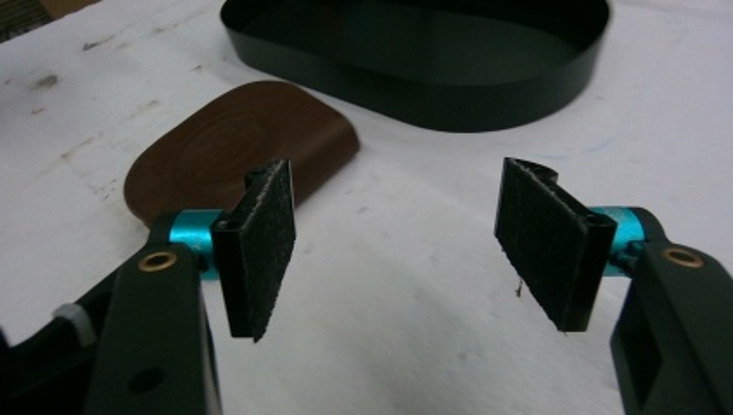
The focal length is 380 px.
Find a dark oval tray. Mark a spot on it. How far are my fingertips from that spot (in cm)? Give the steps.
Where the fingertips would meet: pixel (395, 229), depth ~ 11.2 cm
Dark oval tray: pixel (478, 64), depth ~ 24.7 cm
Ahead = object depth - fingertip depth = 24.7 - 11.2 = 13.5 cm
Right of the fingertips ~ 6.5 cm
Down from the fingertips ~ -10.0 cm
Straight-line distance = sqrt(ahead**2 + right**2 + down**2) = sqrt(13.5**2 + 6.5**2 + (-10.0)**2) = 18.0 cm
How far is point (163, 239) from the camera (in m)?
0.08
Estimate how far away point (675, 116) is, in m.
0.19
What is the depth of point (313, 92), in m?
0.26
